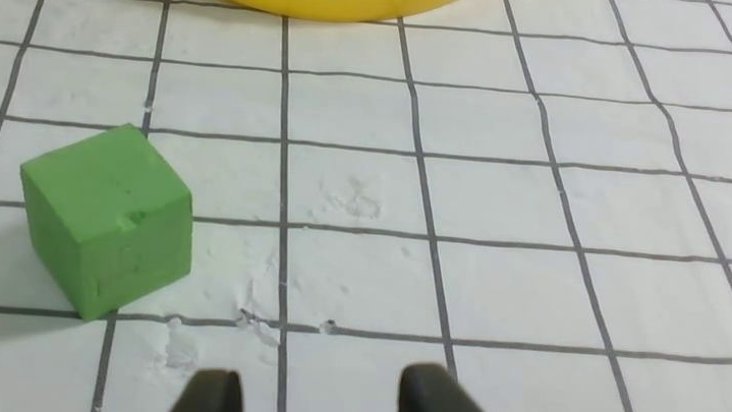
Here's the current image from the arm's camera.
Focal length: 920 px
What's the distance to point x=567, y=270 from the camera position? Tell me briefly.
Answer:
About 29.5cm.
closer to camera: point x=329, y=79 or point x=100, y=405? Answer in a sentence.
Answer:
That's point x=100, y=405.
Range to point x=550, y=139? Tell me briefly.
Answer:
Looks like 33.9cm.
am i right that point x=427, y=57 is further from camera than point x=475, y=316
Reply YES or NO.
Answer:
YES
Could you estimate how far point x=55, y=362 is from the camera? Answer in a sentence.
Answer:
The camera is 23.8cm from point x=55, y=362.
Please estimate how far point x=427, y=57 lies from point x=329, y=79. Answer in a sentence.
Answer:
It comes to 4.4cm.
